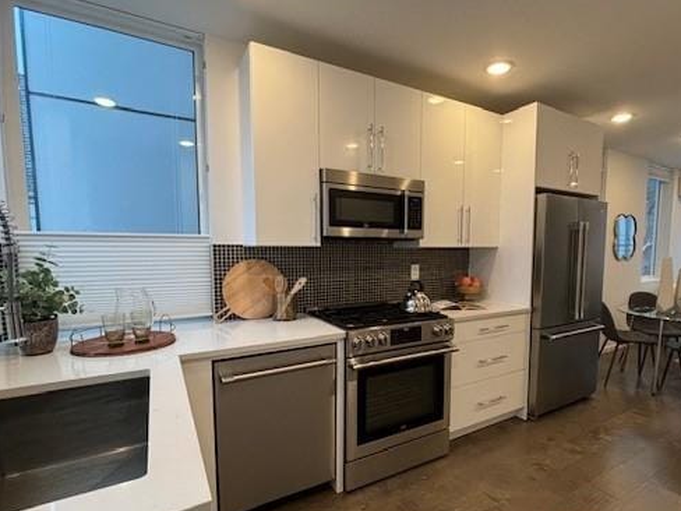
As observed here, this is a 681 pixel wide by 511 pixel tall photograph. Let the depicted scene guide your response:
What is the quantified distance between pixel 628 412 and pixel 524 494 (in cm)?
162

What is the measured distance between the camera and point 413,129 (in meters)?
2.51

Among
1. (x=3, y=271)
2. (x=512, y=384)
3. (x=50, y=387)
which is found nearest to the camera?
(x=50, y=387)

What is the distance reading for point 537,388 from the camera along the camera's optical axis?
107 inches

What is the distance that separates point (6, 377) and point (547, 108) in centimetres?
329

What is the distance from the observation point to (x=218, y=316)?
2294 millimetres

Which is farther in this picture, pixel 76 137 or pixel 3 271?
pixel 76 137

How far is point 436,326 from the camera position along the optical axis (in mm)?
2230

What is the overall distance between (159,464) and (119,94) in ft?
7.01

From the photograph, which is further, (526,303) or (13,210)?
(526,303)

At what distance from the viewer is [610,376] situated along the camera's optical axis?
366cm

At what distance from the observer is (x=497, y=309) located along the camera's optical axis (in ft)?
8.67

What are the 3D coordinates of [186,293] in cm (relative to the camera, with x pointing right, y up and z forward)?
(-89, -24, 234)

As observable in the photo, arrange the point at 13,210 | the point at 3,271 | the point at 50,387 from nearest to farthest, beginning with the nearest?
1. the point at 50,387
2. the point at 3,271
3. the point at 13,210

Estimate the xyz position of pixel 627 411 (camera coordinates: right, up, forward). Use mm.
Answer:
(2363, -1280, 2843)

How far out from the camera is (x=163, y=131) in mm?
2375

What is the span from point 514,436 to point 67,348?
2686mm

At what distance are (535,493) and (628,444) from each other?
3.24ft

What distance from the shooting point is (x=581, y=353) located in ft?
9.55

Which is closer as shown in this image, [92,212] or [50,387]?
[50,387]

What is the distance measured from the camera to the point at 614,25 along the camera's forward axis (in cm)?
191

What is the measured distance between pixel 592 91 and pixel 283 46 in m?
2.21

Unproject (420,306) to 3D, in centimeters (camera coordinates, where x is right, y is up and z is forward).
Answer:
(55, -35, 248)
